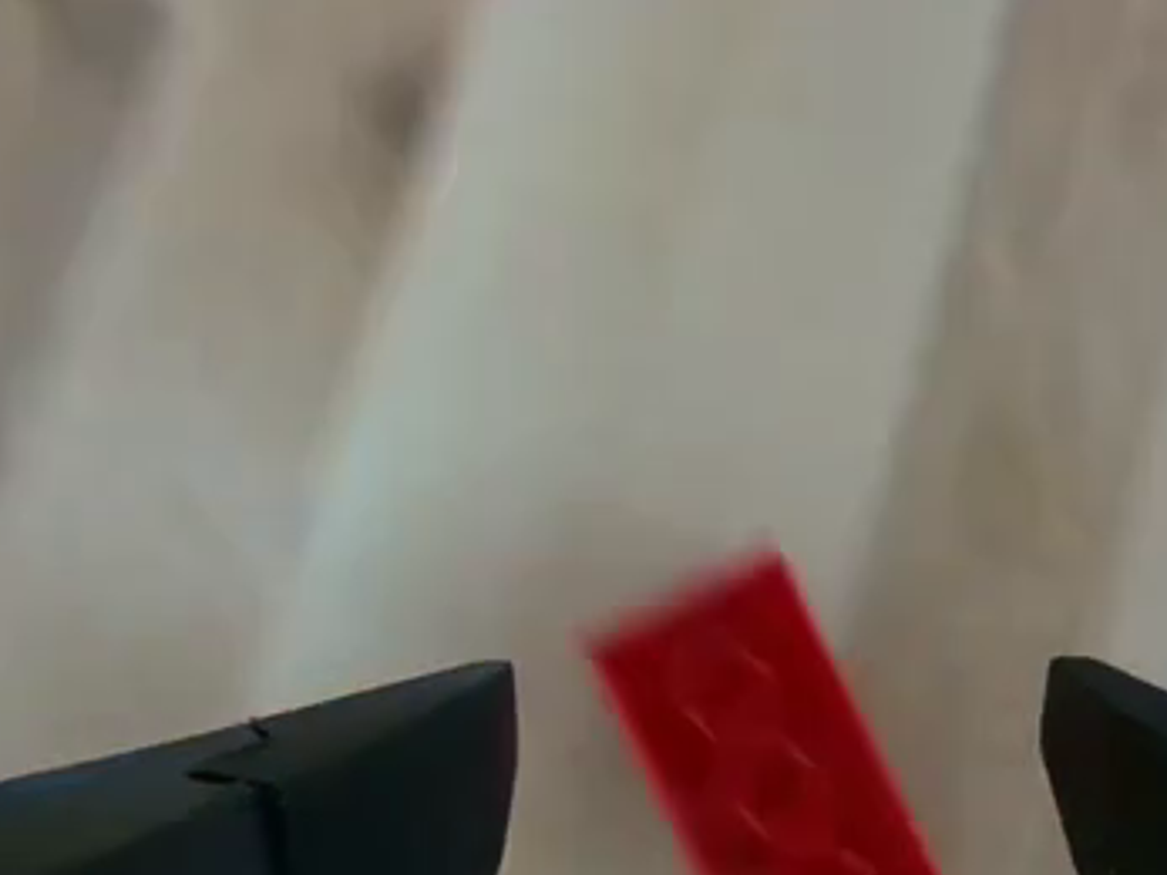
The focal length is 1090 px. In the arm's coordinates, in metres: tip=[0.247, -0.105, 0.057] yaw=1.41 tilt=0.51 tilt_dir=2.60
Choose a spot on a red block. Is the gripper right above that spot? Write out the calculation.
Red block: at (775, 789)
Where the gripper would land: (690, 695)
Gap right in the picture ≈ 0.012 m
Gap up in the picture ≈ -0.013 m
Picture right, in the arm's axes = (cos(yaw), sin(yaw)) = (cos(1.41), sin(1.41)) = (0.160, 0.987)
Picture up, in the arm's axes = (-sin(yaw), cos(yaw)) = (-0.987, 0.160)
Move = gap right × picture right + gap up × picture up = 0.012 × (0.160, 0.987) + (-0.013) × (-0.987, 0.160) = (0.015, 0.010) m
Goal = tip + move = (0.247, -0.105) + (0.015, 0.010) = (0.262, -0.095) m
Distance to move = √(0.015² + 0.010²) = 0.018 m
Lined up (within 0.02 m)? 0.018 < 0.02, so yes
